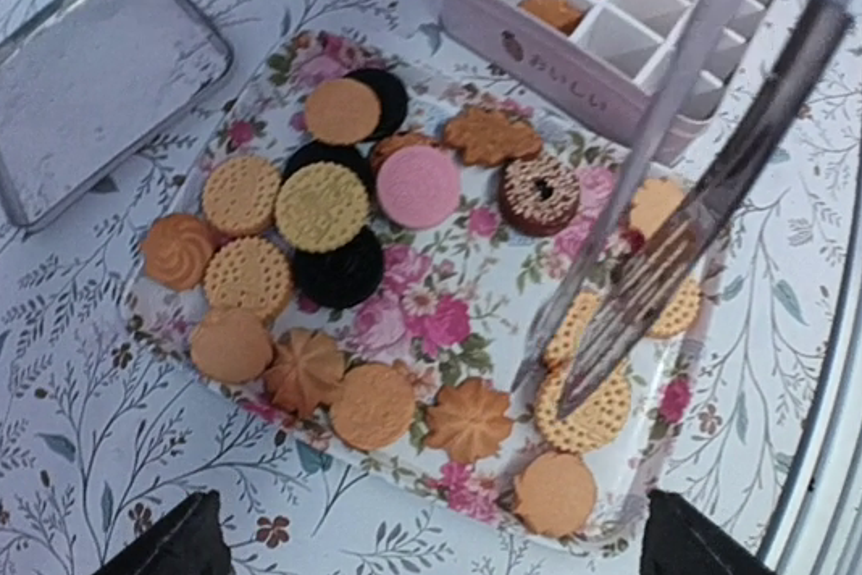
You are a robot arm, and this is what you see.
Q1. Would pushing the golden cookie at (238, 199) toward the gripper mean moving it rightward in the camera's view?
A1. Yes

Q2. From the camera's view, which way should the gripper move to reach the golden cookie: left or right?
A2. Left

